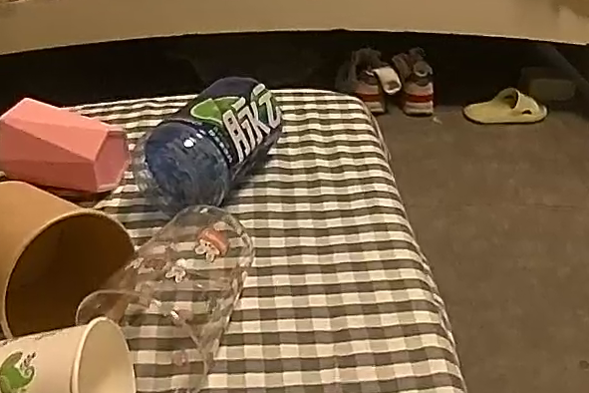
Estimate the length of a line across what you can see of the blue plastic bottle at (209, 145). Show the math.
Real size ≈ 6.6 cm
Edges: (181, 107), (237, 182)
Size in pixels = sqrt((237 - 181)^2 + (182 - 107)^2) = 94 px
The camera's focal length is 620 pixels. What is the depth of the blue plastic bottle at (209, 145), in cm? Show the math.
Depth = focal length * real size / size in pixels = 620 * 6.6 / 94 = 43.5 cm
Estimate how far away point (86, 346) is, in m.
0.274
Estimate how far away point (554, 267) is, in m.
1.122
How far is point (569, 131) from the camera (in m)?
1.504
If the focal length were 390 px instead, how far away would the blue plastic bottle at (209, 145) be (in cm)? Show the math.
Depth = focal length * real size / size in pixels = 390 * 6.6 / 94 = 27.4 cm
